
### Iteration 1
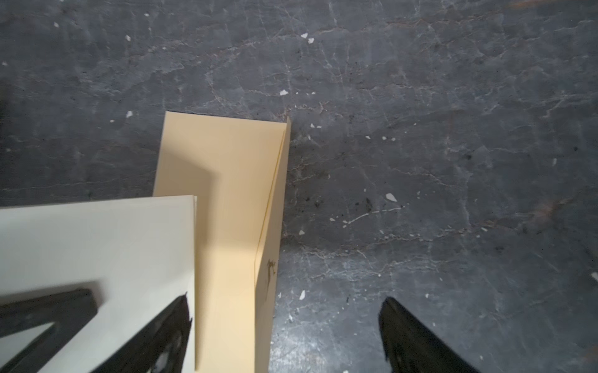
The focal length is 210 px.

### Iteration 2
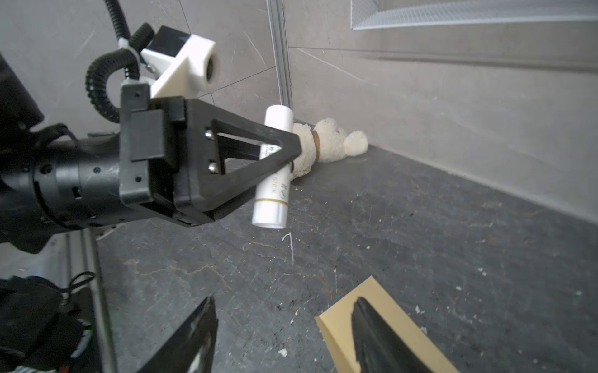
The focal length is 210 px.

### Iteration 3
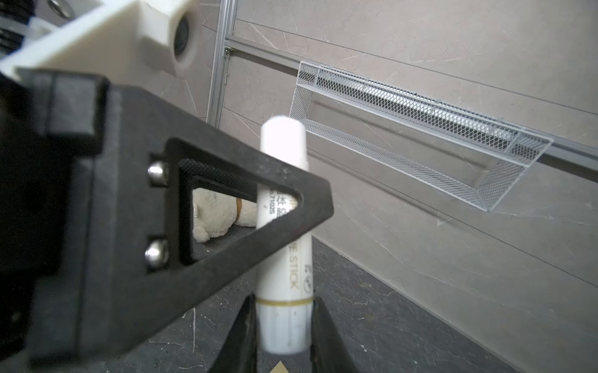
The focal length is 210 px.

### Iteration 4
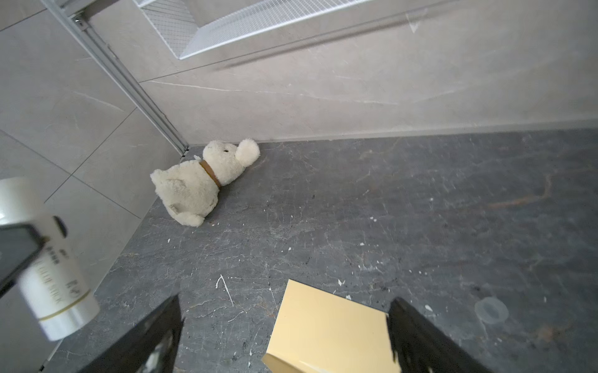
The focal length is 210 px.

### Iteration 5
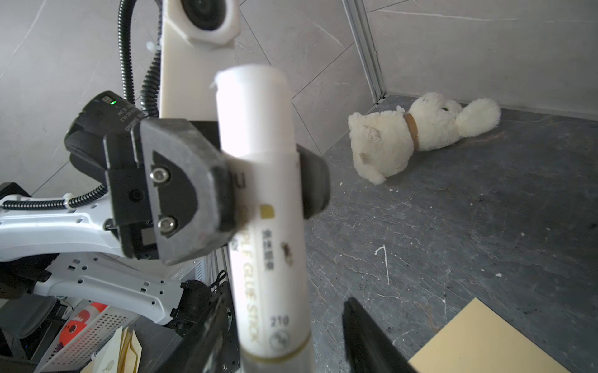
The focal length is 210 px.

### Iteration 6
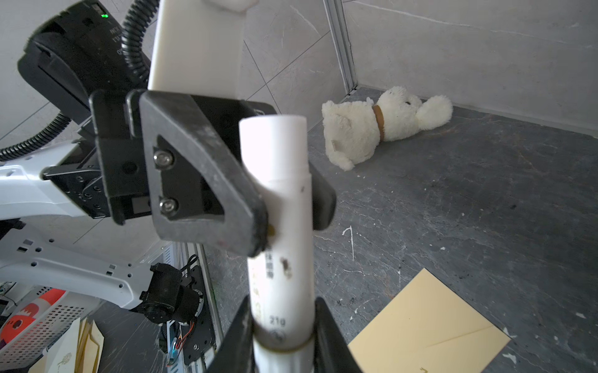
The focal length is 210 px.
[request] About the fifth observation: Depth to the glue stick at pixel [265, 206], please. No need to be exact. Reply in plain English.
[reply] 0.05 m, roughly.
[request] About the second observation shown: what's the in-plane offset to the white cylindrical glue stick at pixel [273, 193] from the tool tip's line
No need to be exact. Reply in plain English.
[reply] Needs 0.01 m left and 0.02 m up to point at the white cylindrical glue stick at pixel [273, 193].
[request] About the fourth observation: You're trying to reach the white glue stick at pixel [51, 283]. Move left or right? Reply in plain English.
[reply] Left.
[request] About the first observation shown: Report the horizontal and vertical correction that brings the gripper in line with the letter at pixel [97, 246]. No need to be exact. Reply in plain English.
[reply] That's 0.10 m left and 0.01 m up.
